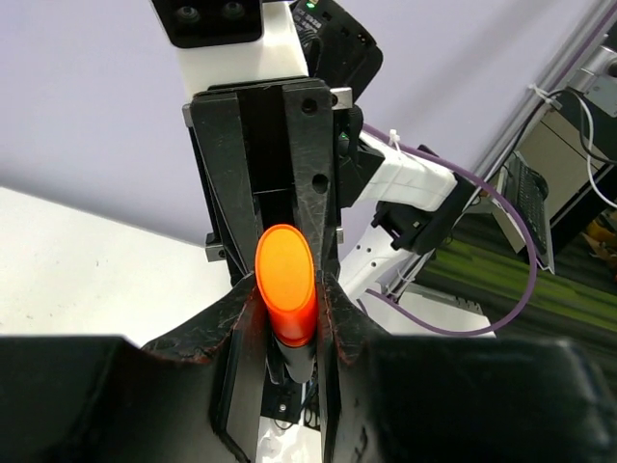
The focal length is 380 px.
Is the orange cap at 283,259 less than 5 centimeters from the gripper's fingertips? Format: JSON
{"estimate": true}
